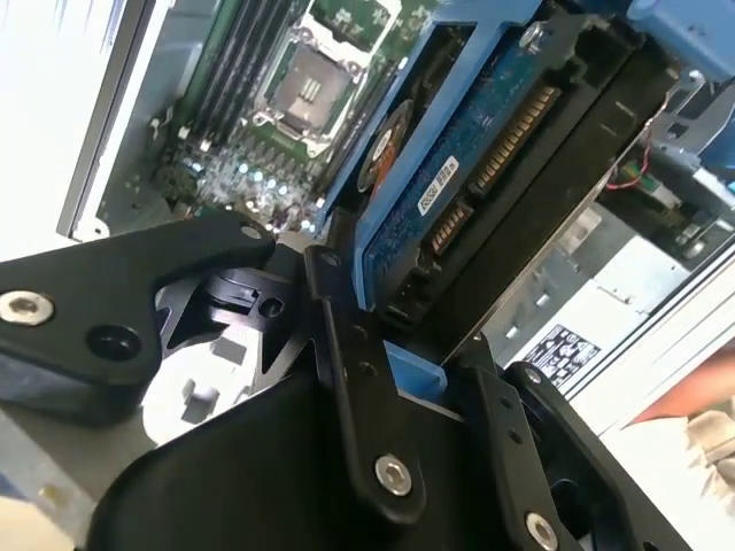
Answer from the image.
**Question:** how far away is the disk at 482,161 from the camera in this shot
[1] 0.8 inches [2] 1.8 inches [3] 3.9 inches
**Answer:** [3] 3.9 inches

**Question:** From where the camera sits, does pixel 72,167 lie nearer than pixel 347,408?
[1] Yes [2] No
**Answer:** [2] No

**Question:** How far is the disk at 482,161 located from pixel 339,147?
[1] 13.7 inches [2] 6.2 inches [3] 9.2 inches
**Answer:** [1] 13.7 inches

